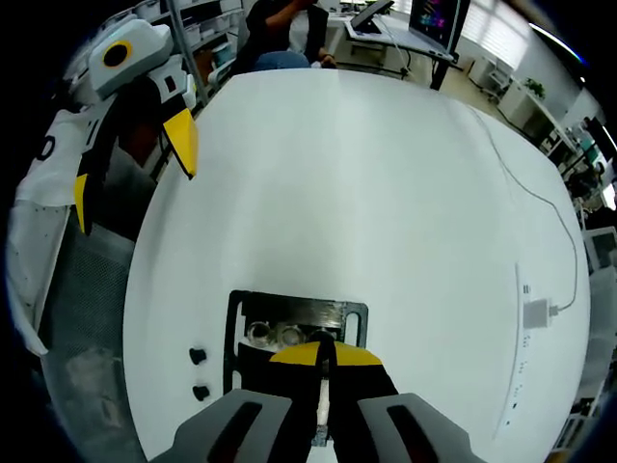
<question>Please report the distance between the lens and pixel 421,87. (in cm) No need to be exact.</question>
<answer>34 cm</answer>
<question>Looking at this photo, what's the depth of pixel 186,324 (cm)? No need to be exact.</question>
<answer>18 cm</answer>
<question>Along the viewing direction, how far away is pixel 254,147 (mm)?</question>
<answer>257 mm</answer>
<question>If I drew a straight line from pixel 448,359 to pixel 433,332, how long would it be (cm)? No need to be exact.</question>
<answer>4 cm</answer>
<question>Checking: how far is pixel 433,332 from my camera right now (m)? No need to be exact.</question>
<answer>0.18 m</answer>
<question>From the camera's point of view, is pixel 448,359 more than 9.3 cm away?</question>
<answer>Yes</answer>
